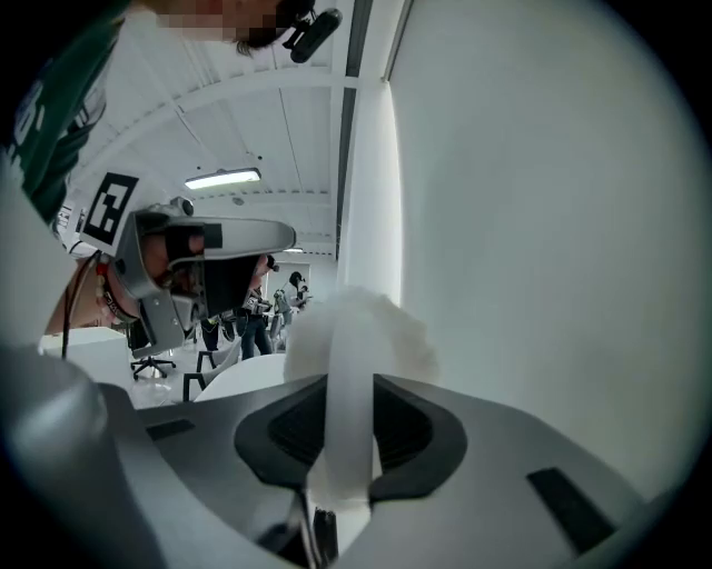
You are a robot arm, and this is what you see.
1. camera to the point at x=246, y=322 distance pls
The point at x=246, y=322 sits about 159.7 cm away.
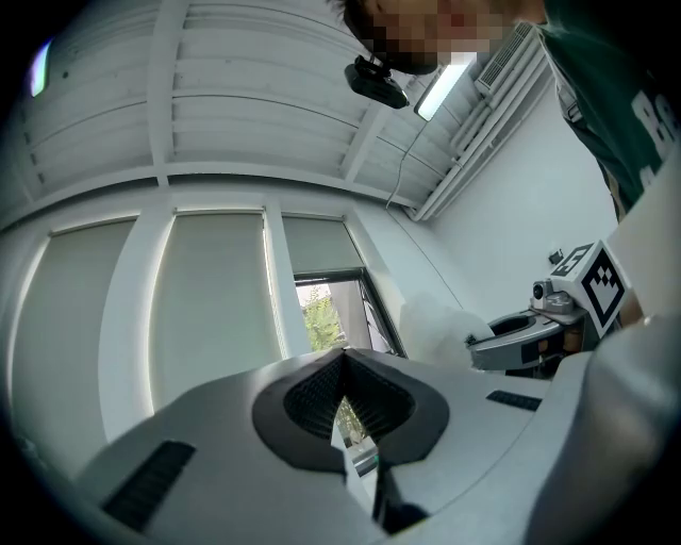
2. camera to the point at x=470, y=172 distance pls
The point at x=470, y=172 sits about 165.0 cm away.
